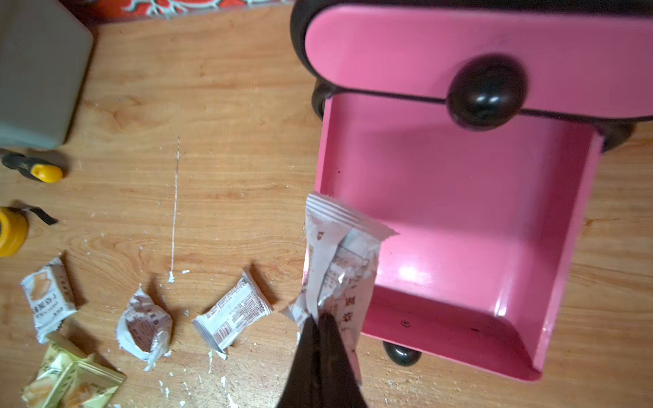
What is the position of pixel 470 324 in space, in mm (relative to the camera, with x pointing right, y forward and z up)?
(124, 188, -96)

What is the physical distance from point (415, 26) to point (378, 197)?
12.0 centimetres

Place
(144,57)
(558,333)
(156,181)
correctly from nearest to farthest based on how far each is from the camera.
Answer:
(558,333) < (156,181) < (144,57)

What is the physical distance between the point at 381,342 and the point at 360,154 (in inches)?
6.85

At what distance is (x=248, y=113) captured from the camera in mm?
305

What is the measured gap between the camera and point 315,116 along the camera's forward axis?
0.945 ft

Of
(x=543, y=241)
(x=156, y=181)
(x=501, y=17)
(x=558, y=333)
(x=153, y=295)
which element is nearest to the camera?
(x=501, y=17)

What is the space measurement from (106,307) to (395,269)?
1.138 ft

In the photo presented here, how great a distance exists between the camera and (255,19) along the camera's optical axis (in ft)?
1.10

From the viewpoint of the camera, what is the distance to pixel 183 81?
0.33m

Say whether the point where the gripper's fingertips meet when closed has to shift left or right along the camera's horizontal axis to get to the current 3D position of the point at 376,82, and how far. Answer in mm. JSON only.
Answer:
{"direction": "right", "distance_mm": 33}

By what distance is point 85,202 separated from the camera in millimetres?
320

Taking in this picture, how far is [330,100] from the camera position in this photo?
0.17 meters

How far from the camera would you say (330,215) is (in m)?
0.10

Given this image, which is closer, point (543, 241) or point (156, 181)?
point (543, 241)

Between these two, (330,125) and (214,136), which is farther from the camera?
(214,136)

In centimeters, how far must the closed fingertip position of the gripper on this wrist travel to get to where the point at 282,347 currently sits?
18.0

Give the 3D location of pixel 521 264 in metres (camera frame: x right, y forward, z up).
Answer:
(0.156, 0.176, -0.047)

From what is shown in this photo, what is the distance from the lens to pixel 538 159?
0.548ft

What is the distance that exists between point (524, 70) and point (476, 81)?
19mm

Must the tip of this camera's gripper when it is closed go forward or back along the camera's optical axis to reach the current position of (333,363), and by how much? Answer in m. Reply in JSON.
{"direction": "back", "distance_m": 0.029}

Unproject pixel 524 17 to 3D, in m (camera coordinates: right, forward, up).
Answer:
(0.075, 0.084, 0.062)

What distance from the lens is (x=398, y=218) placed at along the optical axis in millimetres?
195

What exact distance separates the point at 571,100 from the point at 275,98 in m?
0.28

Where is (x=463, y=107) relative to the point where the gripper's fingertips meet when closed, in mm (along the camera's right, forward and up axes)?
(66, 10, 90)

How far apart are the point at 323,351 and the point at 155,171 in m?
0.34

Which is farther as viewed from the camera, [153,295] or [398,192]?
[153,295]
